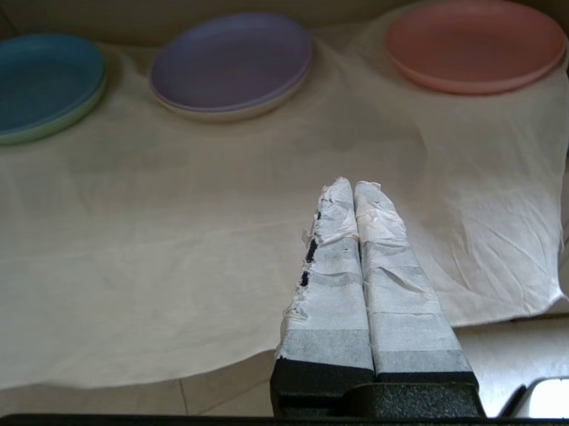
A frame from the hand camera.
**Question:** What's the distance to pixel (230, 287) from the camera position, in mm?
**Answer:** 421 mm

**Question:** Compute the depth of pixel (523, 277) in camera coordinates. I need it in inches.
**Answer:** 16.5 in

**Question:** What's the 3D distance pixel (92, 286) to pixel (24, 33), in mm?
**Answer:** 502 mm

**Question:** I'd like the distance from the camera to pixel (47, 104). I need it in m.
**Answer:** 0.497 m

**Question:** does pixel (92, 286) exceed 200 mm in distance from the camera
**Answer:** Yes

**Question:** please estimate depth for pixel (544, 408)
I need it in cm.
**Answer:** 40.8 cm

